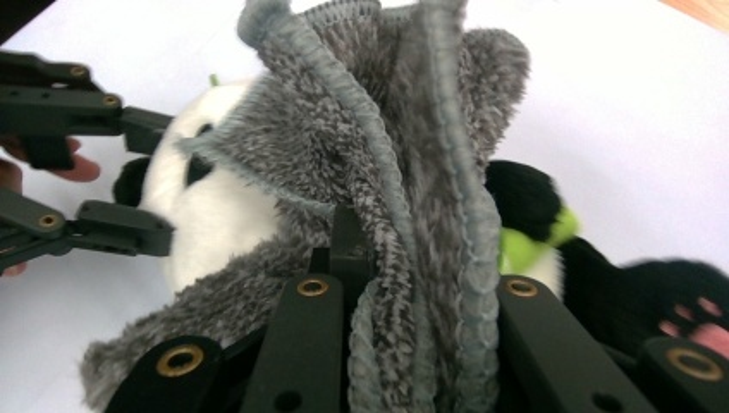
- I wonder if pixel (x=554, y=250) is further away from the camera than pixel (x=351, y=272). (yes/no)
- yes
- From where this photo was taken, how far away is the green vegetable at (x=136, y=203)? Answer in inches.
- There isn't a green vegetable in this view.
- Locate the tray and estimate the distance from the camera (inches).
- I'd need a view that shows the tray, and this one doesn't.
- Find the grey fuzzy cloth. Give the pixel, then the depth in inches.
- (x=387, y=145), 3.4 inches
